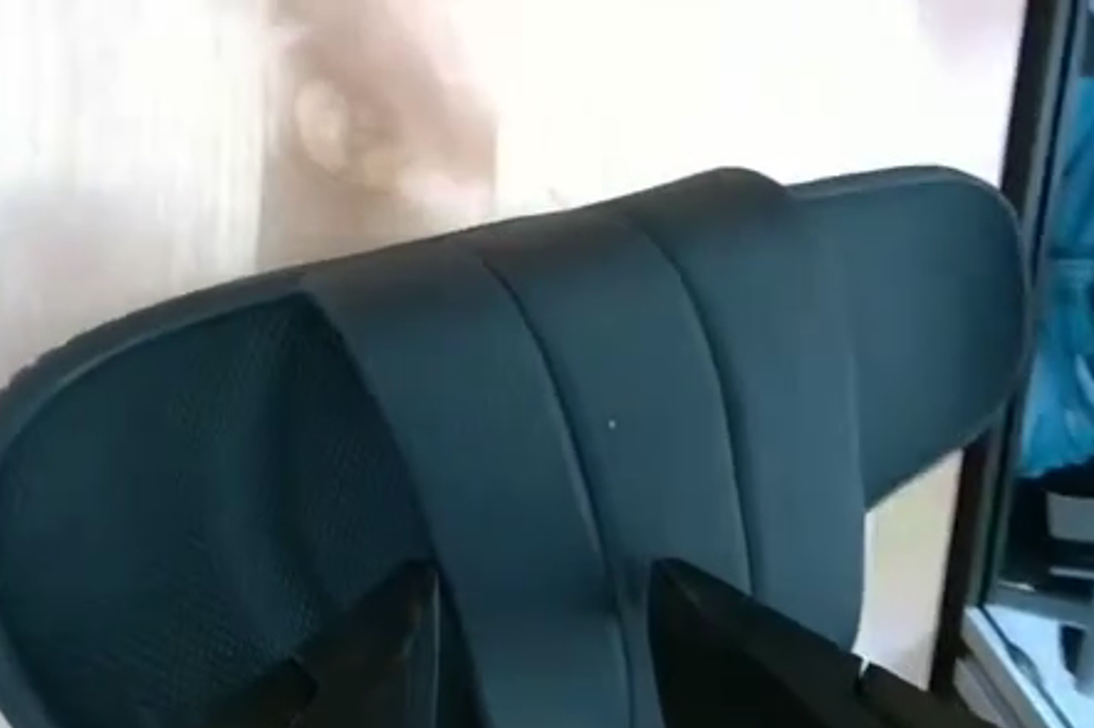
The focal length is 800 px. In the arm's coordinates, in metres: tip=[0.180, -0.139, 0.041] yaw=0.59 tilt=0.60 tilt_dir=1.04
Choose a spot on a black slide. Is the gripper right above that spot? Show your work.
Black slide: pixel (545, 402)
Where the gripper would land: (523, 591)
Error right in the picture ≈ 0.001 m
Error up in the picture ≈ 0.026 m
Picture right, in the arm's axes = (cos(yaw), sin(yaw)) = (cos(0.59), sin(0.59)) = (0.831, 0.556)
Picture up, in the arm's axes = (-sin(yaw), cos(yaw)) = (-0.556, 0.831)
Move = error right × picture right + error up × picture up = 0.001 × (0.831, 0.556) + 0.026 × (-0.556, 0.831) = (-0.014, 0.022) m
New position = tip + move = (0.180, -0.139) + (-0.014, 0.022) = (0.166, -0.117) m
Distance to move = √((-0.014)² + 0.022²) = 0.026 m
Lined up (within 0.02 m)? 0.026 ≥ 0.02, so no
